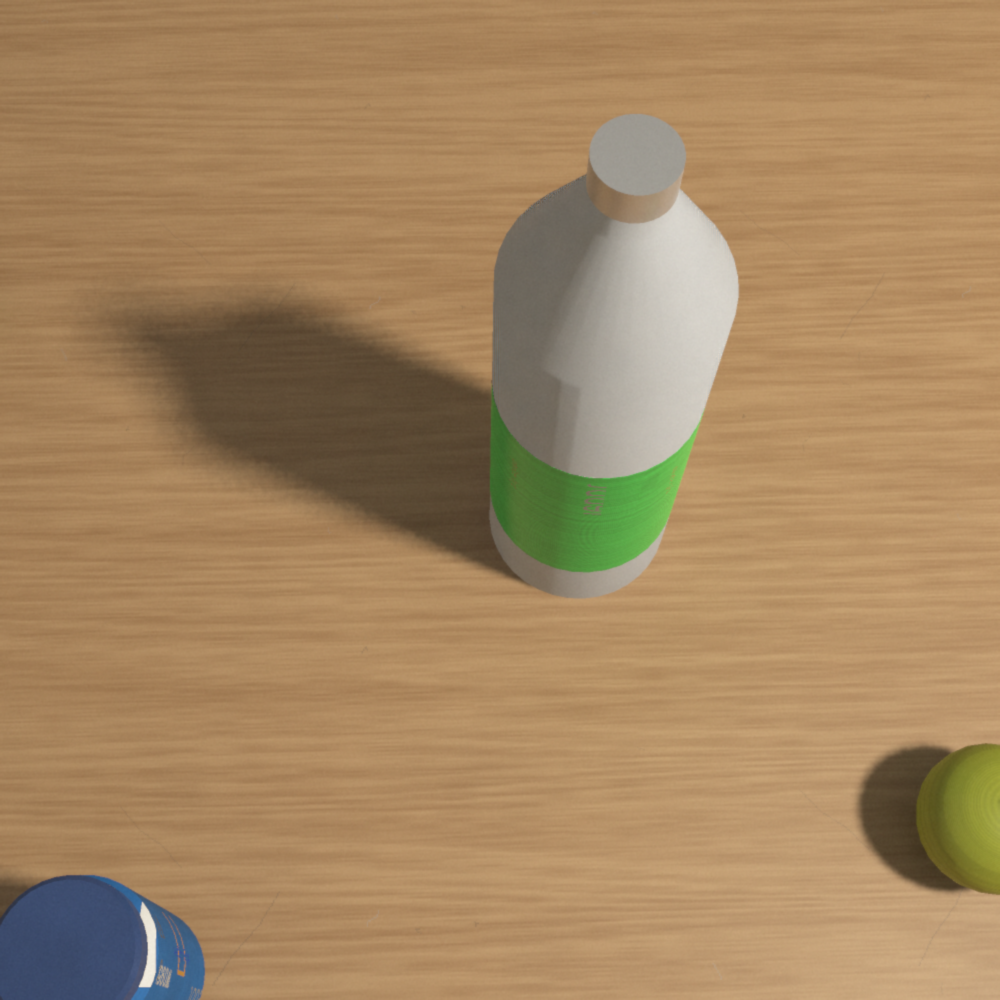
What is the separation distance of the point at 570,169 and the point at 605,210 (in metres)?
0.369

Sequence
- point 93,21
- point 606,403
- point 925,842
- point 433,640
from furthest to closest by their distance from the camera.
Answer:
point 93,21 → point 433,640 → point 925,842 → point 606,403

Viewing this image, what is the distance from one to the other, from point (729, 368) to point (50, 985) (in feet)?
1.462

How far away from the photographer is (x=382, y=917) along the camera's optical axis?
0.677m

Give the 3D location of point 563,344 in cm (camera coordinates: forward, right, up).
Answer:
(51.1, 2.2, 5.3)

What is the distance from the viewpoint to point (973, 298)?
0.799m

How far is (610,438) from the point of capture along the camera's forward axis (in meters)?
0.554

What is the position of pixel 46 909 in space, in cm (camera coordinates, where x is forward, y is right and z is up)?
(55.2, -16.8, -15.2)

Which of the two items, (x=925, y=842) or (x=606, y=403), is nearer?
(x=606, y=403)

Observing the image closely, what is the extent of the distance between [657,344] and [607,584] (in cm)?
23.3

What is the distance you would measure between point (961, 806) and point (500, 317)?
30.3 centimetres

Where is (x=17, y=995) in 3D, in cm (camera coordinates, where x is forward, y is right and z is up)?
(54.0, -17.5, -18.0)

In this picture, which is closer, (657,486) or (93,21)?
(657,486)

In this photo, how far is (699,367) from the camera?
52.3 centimetres

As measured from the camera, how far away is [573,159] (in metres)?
0.829

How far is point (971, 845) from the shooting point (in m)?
0.640

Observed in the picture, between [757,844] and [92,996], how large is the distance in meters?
0.307

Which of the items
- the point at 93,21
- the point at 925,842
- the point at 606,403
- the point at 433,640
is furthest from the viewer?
the point at 93,21

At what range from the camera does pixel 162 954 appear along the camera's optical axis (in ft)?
1.879

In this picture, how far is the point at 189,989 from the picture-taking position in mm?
631

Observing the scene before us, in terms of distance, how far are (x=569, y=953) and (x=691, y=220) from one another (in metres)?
0.348

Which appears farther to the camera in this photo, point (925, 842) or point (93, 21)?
point (93, 21)

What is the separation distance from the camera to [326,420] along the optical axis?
768 millimetres
